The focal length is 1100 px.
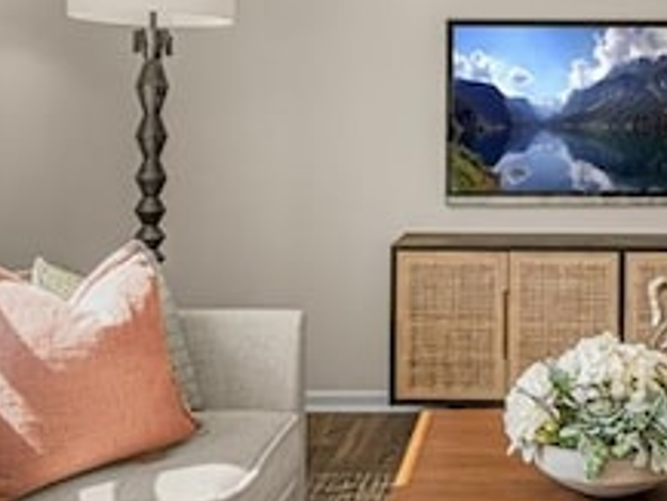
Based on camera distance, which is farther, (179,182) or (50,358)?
(179,182)

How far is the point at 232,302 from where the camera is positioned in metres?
4.84

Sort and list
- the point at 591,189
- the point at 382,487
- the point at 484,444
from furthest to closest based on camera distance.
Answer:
the point at 591,189
the point at 382,487
the point at 484,444

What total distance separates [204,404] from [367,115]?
6.37 ft

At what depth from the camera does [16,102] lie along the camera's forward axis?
3.76m

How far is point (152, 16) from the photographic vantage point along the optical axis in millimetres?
3618

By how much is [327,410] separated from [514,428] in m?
2.73

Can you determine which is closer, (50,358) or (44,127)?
(50,358)

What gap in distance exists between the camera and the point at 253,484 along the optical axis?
2.48m

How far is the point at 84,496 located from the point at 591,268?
2.26 metres

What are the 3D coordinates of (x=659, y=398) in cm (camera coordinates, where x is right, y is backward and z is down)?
(60, -197, 28)

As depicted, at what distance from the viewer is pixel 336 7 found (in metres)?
4.64

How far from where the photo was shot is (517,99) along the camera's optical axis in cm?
450

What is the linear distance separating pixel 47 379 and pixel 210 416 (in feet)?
1.76

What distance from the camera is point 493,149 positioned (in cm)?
455

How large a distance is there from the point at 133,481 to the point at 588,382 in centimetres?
98

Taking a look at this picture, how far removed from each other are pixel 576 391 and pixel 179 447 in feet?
3.28

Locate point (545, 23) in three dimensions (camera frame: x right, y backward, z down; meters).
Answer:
(0.87, -4.45, -0.94)

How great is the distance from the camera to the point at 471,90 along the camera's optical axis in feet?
14.9

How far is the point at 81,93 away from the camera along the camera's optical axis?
423 cm

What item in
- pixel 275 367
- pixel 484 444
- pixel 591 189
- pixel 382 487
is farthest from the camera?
pixel 591 189

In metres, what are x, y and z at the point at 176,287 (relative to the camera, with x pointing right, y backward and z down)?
(-0.63, -4.91, 0.15)

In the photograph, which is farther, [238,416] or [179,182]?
[179,182]
